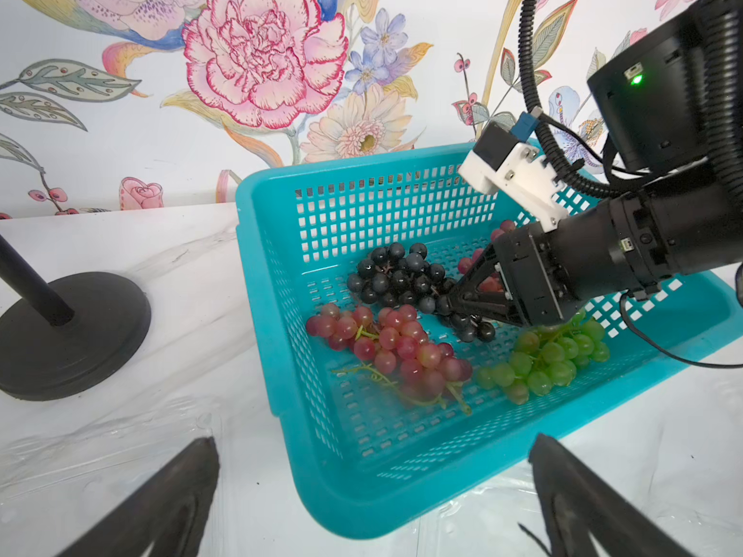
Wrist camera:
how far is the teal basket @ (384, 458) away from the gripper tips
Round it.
Roughly 17 centimetres.

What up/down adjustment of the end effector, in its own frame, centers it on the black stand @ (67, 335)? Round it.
Down: 7 centimetres.

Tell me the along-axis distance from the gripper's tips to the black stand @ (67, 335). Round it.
Roughly 15 centimetres.

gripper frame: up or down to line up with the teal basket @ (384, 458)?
Down.

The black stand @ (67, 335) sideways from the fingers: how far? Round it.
Left: 25 centimetres.

